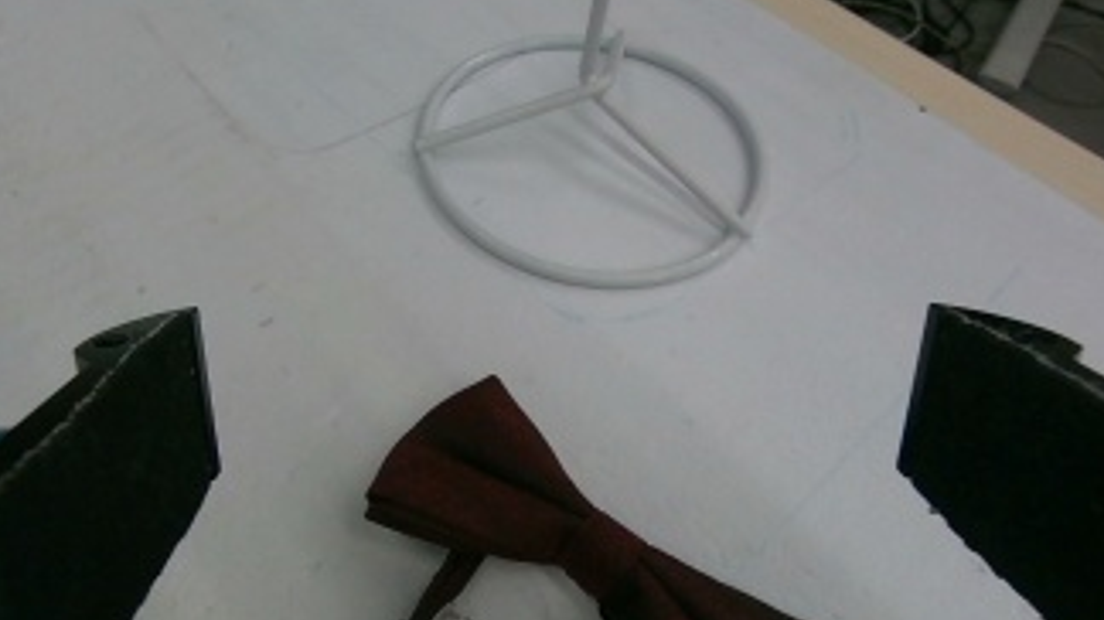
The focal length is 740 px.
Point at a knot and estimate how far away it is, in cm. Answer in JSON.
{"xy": [604, 550], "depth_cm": 18.3}
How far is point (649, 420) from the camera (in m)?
0.225
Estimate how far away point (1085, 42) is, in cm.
143.3
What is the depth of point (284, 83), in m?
0.306
